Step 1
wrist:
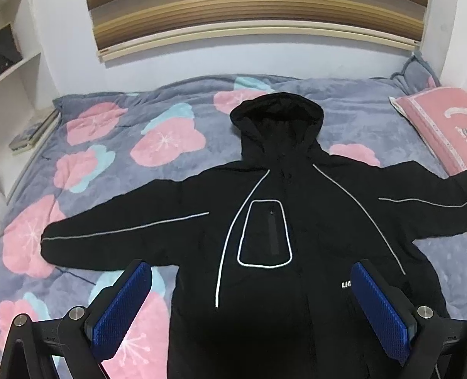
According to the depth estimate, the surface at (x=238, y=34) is 0.768 m from the camera.
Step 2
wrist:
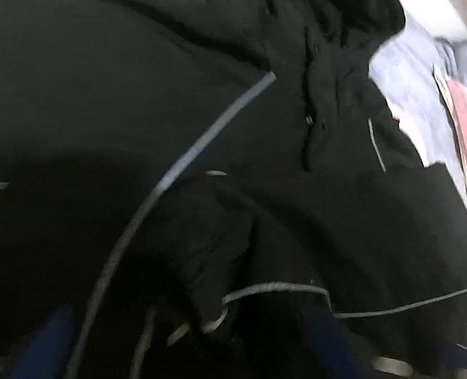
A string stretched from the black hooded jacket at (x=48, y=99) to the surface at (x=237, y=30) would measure 0.128 m.
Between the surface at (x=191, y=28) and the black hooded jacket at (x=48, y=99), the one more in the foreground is the black hooded jacket at (x=48, y=99).
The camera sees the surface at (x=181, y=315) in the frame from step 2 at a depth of 0.114 m.
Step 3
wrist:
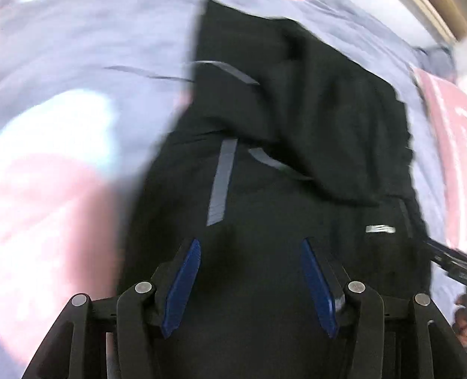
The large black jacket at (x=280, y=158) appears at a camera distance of 0.268 m.
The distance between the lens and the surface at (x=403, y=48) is 0.629 m.
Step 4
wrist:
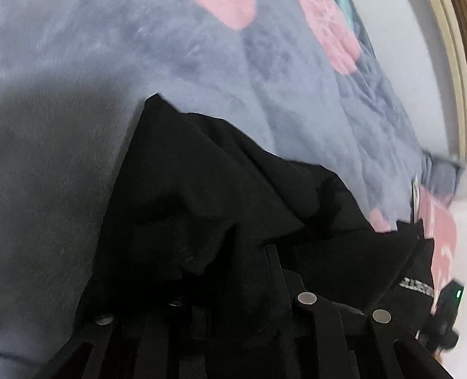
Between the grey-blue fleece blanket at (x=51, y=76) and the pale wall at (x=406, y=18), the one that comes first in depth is the grey-blue fleece blanket.
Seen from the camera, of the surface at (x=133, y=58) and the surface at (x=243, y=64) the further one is the surface at (x=243, y=64).
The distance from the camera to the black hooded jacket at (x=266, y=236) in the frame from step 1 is 0.476 m.
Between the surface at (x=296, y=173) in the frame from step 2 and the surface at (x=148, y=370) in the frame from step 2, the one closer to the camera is the surface at (x=148, y=370) in the frame from step 2.
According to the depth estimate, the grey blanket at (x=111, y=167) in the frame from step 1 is 0.671 m from the camera.
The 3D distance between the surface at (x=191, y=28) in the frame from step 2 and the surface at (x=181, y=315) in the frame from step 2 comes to 0.157 m.
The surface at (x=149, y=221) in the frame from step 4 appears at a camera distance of 0.100 m.
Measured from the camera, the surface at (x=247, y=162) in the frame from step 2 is 0.173 m away.
